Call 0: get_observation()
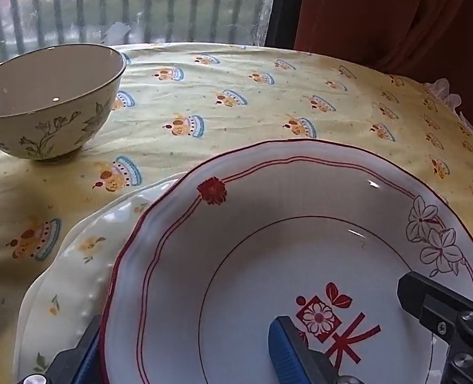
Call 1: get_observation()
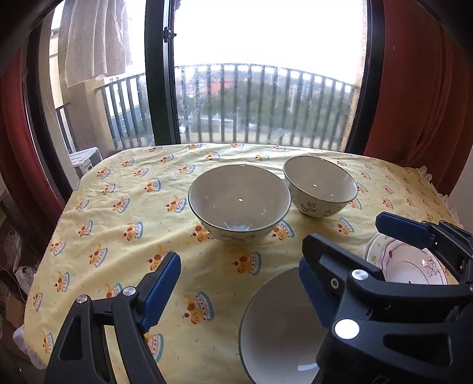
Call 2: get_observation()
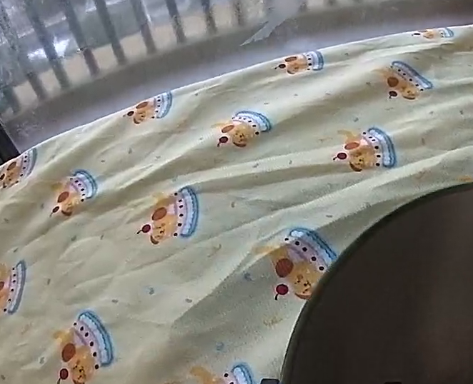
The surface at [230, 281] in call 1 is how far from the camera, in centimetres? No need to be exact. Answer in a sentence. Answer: The depth is 20 cm.
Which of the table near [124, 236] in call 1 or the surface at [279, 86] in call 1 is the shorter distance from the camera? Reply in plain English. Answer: The table near [124, 236] in call 1, by the look of it.
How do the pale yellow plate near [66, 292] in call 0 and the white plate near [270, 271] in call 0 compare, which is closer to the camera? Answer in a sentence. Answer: The closer one is the pale yellow plate.
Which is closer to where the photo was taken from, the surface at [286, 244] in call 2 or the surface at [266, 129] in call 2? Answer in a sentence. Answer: That would be the surface at [286, 244] in call 2.
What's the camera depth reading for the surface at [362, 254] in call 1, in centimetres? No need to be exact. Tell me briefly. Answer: Approximately 22 cm.
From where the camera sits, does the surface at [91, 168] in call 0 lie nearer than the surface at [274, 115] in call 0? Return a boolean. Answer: true
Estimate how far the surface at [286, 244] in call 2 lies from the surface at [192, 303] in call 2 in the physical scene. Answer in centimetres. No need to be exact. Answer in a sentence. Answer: The distance is about 5 cm.
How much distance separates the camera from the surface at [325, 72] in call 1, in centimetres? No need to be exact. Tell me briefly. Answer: Roughly 45 cm from the viewpoint.
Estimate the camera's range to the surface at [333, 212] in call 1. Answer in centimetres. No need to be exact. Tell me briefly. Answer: Depth: 23 cm.
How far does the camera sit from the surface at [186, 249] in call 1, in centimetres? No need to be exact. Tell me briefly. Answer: Approximately 23 cm.
